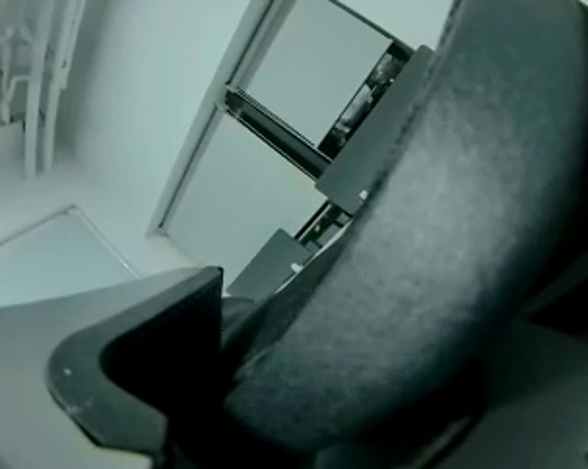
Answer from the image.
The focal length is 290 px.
Seen from the camera, the surface at <237, 126> lies at a depth of 154 cm.
Measured from the camera, the surface at <359, 53> is 116 cm away.
From the surface at <237, 126> to the surface at <158, 173> it is 66 cm.
Looking through the camera, the surface at <82, 136> is about 193 cm away.
